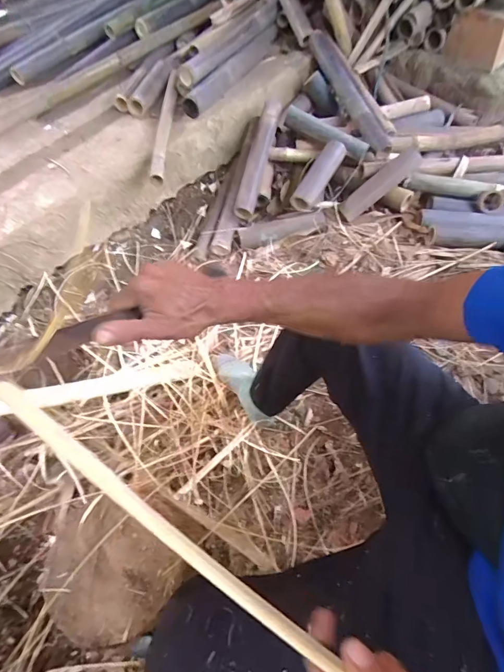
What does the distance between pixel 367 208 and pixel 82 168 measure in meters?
1.013

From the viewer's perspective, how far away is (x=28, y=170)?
50.06 inches

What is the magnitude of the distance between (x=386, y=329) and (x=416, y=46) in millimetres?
1873

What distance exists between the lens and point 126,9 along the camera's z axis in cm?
150.5

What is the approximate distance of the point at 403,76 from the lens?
5.398ft

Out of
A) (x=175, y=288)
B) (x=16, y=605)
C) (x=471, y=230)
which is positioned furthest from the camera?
(x=471, y=230)

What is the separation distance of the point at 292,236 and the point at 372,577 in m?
1.113

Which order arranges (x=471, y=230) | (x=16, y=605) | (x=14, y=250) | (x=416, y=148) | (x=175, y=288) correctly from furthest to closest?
1. (x=416, y=148)
2. (x=471, y=230)
3. (x=14, y=250)
4. (x=16, y=605)
5. (x=175, y=288)

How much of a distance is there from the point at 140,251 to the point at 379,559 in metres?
1.181

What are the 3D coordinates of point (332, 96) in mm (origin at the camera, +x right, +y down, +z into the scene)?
(342, -1018, 1571)

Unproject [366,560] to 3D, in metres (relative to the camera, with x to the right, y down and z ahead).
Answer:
(0.144, 0.281, 0.465)

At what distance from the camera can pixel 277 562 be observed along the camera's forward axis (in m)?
0.823

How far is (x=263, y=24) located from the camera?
1.571m

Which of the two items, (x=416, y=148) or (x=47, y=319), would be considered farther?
(x=416, y=148)

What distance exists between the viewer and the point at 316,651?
245mm

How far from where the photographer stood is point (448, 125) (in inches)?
60.49

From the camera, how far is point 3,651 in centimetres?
78.5

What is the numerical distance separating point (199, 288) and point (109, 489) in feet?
0.728

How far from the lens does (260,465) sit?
3.104ft

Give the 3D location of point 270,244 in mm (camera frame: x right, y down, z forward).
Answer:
(69, -334, 1356)

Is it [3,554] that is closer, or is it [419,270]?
[3,554]

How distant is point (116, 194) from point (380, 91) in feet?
4.018

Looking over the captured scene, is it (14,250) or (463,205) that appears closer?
(14,250)
